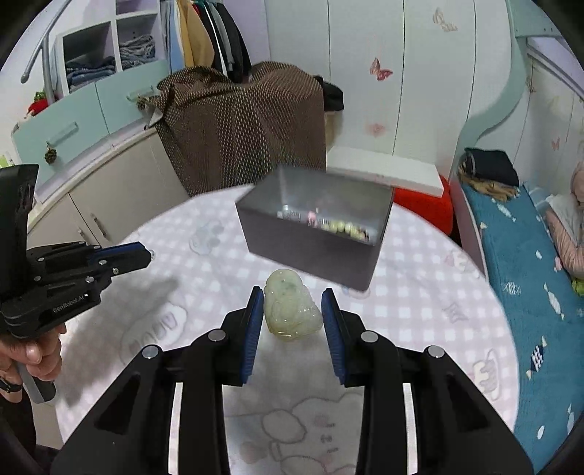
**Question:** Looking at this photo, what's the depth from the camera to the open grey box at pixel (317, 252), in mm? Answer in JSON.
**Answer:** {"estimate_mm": 203}

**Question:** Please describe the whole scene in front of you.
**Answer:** A black gripper reaches over a table covered in a white patterned cloth, with a pale green object between its fingers and an open grey box further back. A hand on the left holds another black device. Behind the table are a chair draped with a brown cloth, hanging clothes, white cupboard doors and a bed with blue bedding.

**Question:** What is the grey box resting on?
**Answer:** It is on a table covered with a white patterned cloth.

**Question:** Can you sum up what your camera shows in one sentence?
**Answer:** My black gripper is around a pale green, rounded object above a table with a patterned white cloth, with an open grey box behind it.

